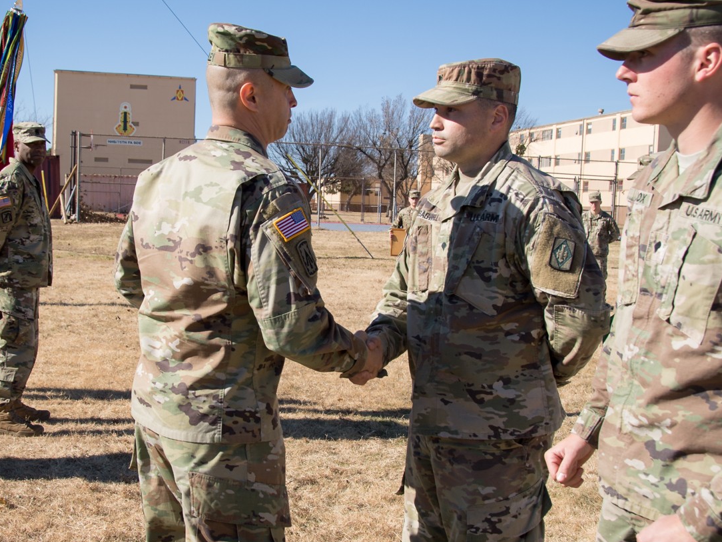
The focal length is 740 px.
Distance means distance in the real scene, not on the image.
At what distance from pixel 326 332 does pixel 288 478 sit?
122 inches

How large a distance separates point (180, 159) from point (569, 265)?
56.8 inches

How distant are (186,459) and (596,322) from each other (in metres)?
1.53

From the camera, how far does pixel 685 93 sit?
6.75 ft

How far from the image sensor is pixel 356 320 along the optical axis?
11733 mm

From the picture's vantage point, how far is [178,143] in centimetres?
3152

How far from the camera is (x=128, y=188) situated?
33502 mm

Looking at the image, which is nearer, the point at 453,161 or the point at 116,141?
the point at 453,161

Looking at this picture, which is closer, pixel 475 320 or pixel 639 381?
pixel 639 381

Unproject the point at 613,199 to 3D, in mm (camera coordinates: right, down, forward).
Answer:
(9272, -2608, 27651)

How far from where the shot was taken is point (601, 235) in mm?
13628

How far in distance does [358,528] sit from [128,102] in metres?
35.2

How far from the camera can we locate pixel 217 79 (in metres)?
2.71

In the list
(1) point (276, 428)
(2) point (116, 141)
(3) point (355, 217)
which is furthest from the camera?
(3) point (355, 217)

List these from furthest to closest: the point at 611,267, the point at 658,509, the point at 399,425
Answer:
the point at 611,267 > the point at 399,425 > the point at 658,509

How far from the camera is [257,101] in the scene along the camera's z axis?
2745mm

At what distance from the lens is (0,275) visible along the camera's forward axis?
5889 millimetres

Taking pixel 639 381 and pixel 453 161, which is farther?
pixel 453 161

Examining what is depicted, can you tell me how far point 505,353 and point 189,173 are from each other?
4.37 feet

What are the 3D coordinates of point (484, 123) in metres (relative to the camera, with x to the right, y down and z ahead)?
(0.48, -0.57, 2.90)

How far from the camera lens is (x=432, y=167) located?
34.4 meters

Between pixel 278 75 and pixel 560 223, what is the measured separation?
1.16m

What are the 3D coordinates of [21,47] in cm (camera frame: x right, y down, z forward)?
(-336, -221, 721)
